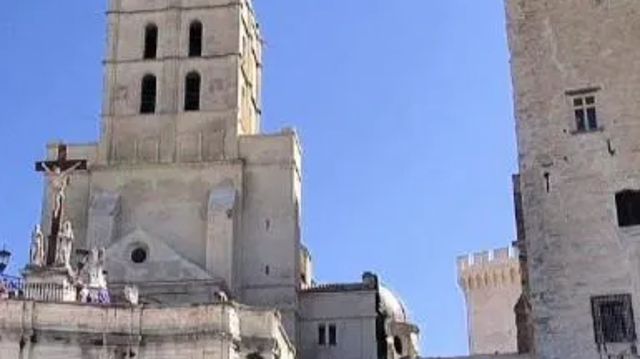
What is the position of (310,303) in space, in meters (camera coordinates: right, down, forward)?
(-0.38, 4.66, 43.17)

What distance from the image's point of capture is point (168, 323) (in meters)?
28.4

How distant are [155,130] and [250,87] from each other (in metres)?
6.27

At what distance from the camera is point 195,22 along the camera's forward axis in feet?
159

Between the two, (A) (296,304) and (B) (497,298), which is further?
(B) (497,298)

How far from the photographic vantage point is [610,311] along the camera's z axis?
39407mm

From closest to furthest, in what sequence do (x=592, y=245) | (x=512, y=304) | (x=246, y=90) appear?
(x=592, y=245), (x=246, y=90), (x=512, y=304)

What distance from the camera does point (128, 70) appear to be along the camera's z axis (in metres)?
47.6

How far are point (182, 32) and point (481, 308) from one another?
1050 inches

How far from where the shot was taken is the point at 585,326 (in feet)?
129

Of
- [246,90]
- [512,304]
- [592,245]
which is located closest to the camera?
[592,245]

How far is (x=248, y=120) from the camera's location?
49.8 meters

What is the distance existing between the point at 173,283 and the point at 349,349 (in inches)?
271

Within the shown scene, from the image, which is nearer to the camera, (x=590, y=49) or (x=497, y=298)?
(x=590, y=49)

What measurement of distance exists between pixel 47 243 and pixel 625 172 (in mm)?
20435

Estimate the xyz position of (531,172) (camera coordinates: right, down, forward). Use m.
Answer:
(7.70, -0.27, 42.33)

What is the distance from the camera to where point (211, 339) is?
2809 centimetres

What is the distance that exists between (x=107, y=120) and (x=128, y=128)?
39.8 inches

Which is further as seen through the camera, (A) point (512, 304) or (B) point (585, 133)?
(A) point (512, 304)

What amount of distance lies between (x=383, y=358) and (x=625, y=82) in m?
13.6

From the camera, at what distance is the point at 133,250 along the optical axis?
1664 inches

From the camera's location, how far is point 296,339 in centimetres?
4248

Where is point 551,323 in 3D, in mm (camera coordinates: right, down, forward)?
(7911, 4933, 39730)
